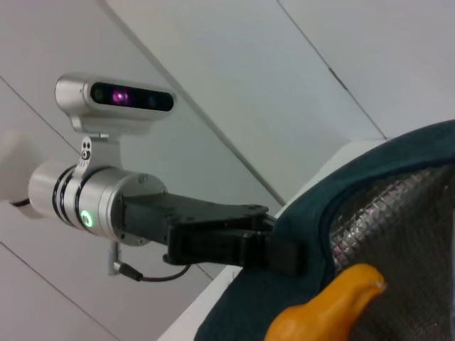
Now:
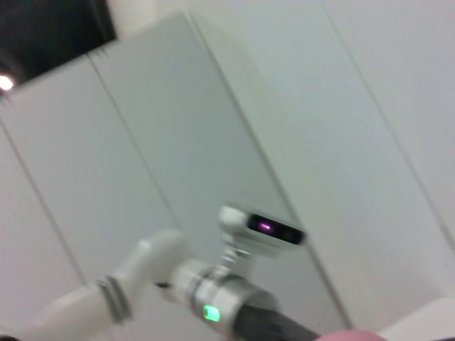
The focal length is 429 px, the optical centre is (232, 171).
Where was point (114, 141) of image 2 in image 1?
out of view
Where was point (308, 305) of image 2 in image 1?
[233, 192]
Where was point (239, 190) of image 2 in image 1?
hidden
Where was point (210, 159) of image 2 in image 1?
[87, 68]
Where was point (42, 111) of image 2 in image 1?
out of view
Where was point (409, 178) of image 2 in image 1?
[286, 19]
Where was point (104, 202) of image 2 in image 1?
out of view
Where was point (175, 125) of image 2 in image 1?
[33, 37]
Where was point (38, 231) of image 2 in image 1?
out of view
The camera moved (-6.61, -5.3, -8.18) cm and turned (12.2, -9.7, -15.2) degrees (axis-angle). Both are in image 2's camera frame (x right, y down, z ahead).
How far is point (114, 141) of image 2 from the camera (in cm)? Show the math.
Same point in image 1: out of view, so can't triangulate
Estimated depth ≈ 136.6 cm
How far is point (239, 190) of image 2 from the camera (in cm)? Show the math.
Same point in image 1: hidden, so can't triangulate
Estimated depth ≈ 137.0 cm
